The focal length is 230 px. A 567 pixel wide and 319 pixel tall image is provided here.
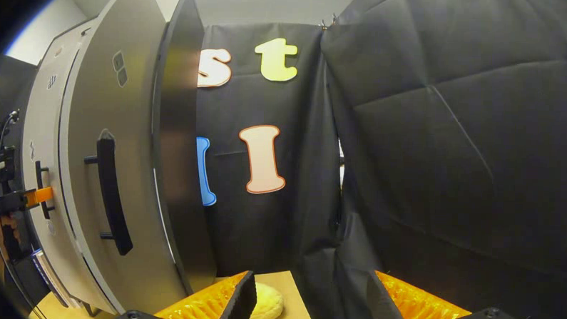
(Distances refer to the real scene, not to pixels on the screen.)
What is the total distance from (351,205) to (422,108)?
592 millimetres

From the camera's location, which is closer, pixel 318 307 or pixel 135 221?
pixel 135 221

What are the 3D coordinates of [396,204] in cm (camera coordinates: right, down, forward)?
(31.6, 14.0, 57.2)

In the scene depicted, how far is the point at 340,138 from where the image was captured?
35.99 inches

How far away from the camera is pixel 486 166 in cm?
28.0

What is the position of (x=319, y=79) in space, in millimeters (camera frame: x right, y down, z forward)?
(156, -426, 1002)

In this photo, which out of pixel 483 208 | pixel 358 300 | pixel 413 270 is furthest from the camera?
pixel 358 300

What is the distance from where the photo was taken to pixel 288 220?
990 millimetres

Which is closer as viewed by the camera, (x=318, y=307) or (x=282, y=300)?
(x=282, y=300)

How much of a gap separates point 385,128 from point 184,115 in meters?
0.548

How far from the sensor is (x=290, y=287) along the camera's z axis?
74.6 cm

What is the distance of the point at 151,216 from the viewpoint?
0.370 metres

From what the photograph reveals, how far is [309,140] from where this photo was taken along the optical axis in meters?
0.989

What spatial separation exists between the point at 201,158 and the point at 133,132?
55.4 cm

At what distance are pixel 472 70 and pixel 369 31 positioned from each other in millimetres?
428

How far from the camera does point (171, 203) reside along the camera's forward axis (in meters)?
0.434

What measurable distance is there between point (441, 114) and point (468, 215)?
0.237 metres

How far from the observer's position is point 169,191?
1.424 feet

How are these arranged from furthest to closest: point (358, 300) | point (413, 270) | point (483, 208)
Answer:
point (358, 300) → point (413, 270) → point (483, 208)

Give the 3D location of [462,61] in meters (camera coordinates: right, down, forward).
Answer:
(0.334, -0.232, 0.304)

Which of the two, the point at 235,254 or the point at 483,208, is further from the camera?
the point at 235,254

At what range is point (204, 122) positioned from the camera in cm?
91.8

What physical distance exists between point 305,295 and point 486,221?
965mm
